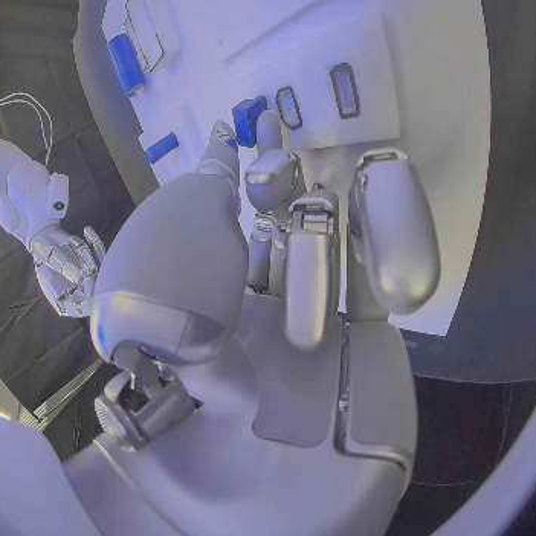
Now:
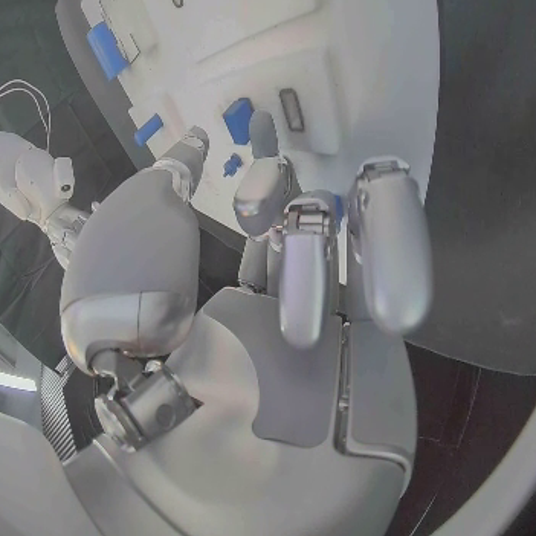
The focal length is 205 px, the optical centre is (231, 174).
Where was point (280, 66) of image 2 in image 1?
[331, 40]
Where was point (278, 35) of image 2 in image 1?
[327, 11]
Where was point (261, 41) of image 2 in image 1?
[308, 22]
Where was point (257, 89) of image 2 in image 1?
[300, 74]
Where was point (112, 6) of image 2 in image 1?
[138, 9]
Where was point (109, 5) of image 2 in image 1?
[135, 8]
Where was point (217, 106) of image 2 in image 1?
hidden
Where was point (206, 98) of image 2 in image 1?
[235, 103]
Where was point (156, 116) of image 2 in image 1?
[171, 135]
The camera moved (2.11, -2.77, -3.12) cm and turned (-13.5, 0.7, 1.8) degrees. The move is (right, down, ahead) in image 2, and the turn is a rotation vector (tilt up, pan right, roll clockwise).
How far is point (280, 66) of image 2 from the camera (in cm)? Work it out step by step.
Same point in image 1: (331, 40)
Lens distortion: too large to triangulate
Depth by eye ≈ 10.5 cm
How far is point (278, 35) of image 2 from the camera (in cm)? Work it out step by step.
Same point in image 1: (327, 11)
Lens distortion: too large to triangulate
Depth by eye ≈ 10.1 cm
